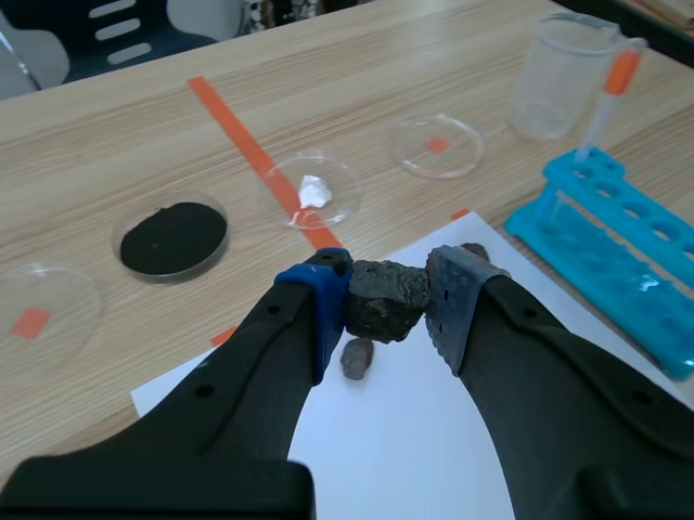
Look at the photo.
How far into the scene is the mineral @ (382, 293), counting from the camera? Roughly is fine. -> 0.13 m.
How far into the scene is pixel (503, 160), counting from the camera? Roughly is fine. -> 0.41 m.
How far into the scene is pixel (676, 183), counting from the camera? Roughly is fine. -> 0.40 m.
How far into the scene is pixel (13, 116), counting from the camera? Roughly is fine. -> 0.43 m.
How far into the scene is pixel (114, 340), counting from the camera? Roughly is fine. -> 0.29 m.
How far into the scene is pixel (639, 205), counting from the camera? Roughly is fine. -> 0.28 m.
